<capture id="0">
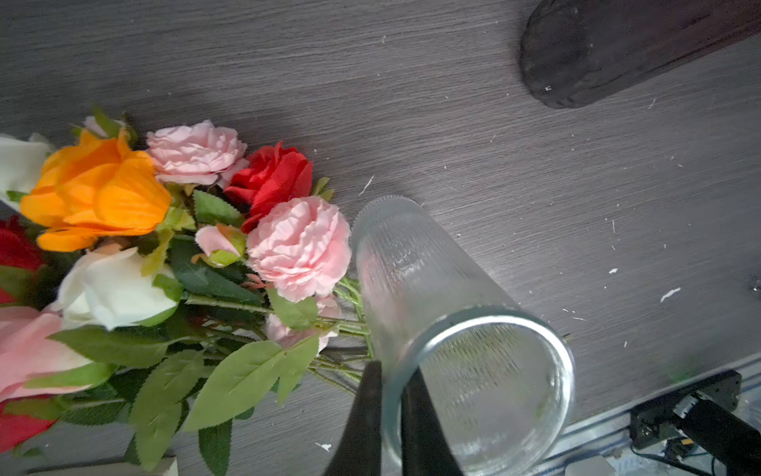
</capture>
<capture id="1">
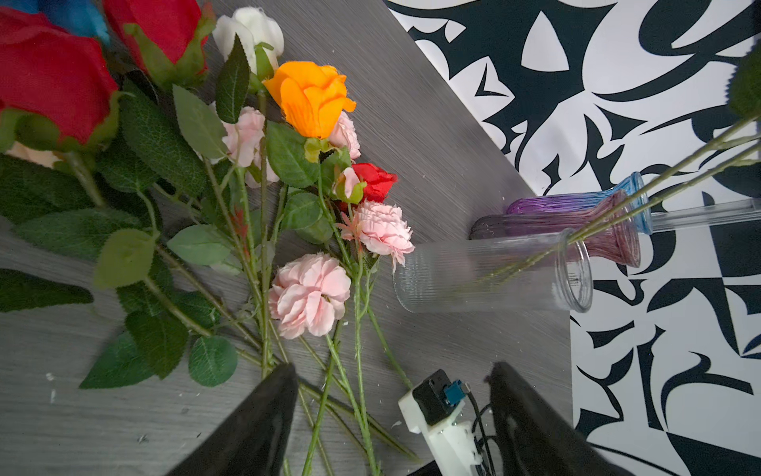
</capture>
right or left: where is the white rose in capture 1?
left

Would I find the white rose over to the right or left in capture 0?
left

